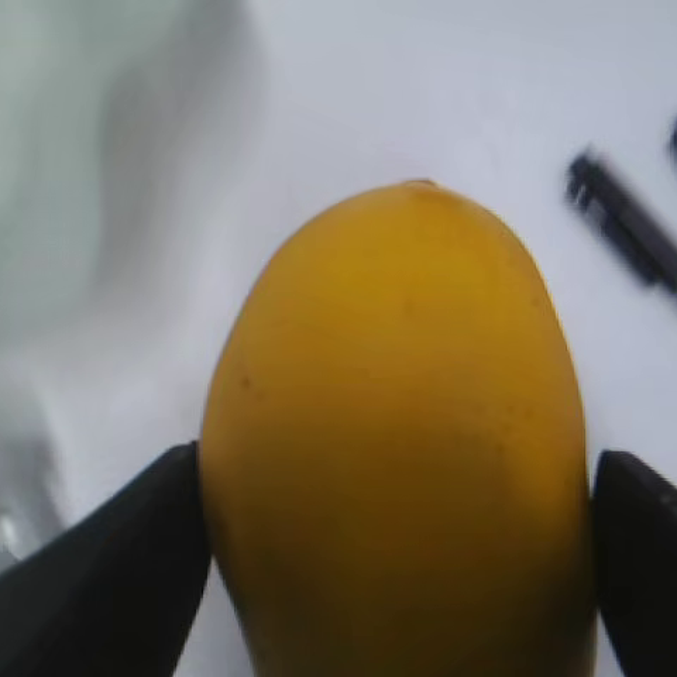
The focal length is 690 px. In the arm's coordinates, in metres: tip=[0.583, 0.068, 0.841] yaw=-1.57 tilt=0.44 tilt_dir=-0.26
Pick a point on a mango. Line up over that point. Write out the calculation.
Mango: pixel (398, 425)
Going straight down, the gripper lands at: (399, 518)
Offset right in the image ≈ -0.005 m
Offset up in the image ≈ 0.019 m
Image right, in the arm's axes = (cos(yaw), sin(yaw)) = (cos(-1.57), sin(-1.57)) = (0.001, -1.000)
Image up, in the arm's axes = (-sin(yaw), cos(yaw)) = (1.000, 0.001)
Move = offset right × image right + offset up × image up = -0.005 × (0.001, -1.000) + 0.019 × (1.000, 0.001) = (0.019, 0.005) m
New position = tip + move = (0.583, 0.068) + (0.019, 0.005) = (0.602, 0.073) m
Distance to move = √(0.019² + 0.005²) = 0.01965 m
Lined up before moving (within 0.02 m)? 0.01965 < 0.02, so yes
